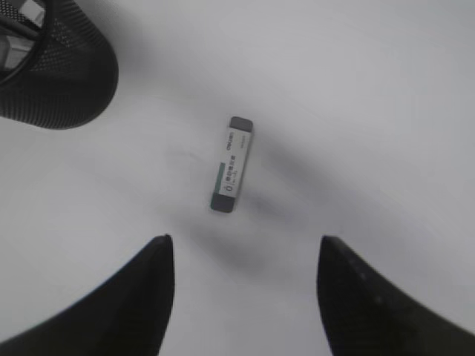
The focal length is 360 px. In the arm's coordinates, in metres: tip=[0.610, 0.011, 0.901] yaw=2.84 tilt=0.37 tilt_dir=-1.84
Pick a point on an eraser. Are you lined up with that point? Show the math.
Eraser: pixel (231, 163)
Going straight down, the gripper lands at: (243, 211)
Error right in the image ~ -0.007 m
Error up in the image ~ 0.033 m
Image right, in the arm's axes = (cos(yaw), sin(yaw)) = (cos(2.84), sin(2.84)) = (-0.955, 0.297)
Image up, in the arm's axes = (-sin(yaw), cos(yaw)) = (-0.297, -0.955)
Move = error right * image right + error up * image up = -0.007 * (-0.955, 0.297) + 0.033 * (-0.297, -0.955) = (-0.003, -0.034) m
Goal = tip + move = (0.610, 0.011) + (-0.003, -0.034) = (0.607, -0.023) m
Distance to move = sqrt((-0.003)**2 + (-0.034)**2) = 0.034 m
Lined up (within 0.02 m)? 0.034 >= 0.02, so no
